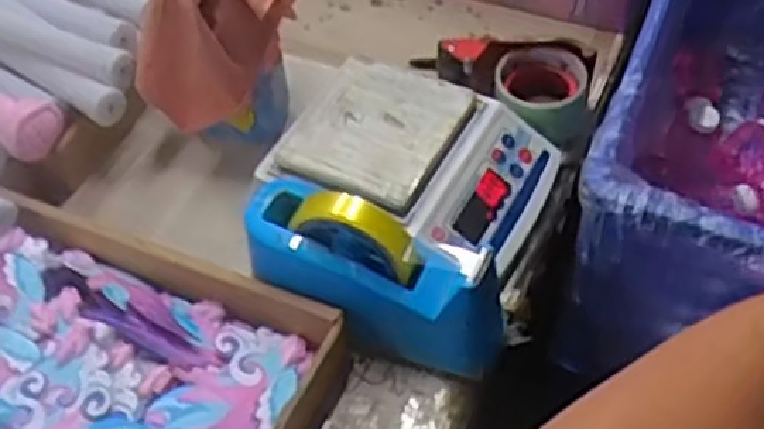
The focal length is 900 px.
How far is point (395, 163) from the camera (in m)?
0.741
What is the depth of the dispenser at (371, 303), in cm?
67.4
